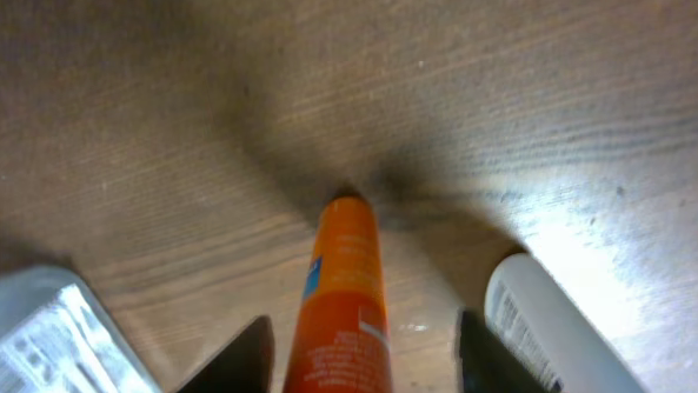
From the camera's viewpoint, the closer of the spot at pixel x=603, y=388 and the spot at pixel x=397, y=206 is the spot at pixel x=603, y=388.
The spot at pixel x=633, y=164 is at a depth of 0.172 metres.
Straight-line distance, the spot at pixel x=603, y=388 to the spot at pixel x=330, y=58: 0.151 metres.
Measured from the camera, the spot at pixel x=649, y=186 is 0.176 metres away.
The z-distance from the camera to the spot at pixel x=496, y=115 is 0.166 metres.
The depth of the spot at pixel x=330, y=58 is 0.158 metres.
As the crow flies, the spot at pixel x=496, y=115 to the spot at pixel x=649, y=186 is 0.082 metres.
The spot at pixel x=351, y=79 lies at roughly 0.161 metres from the camera.
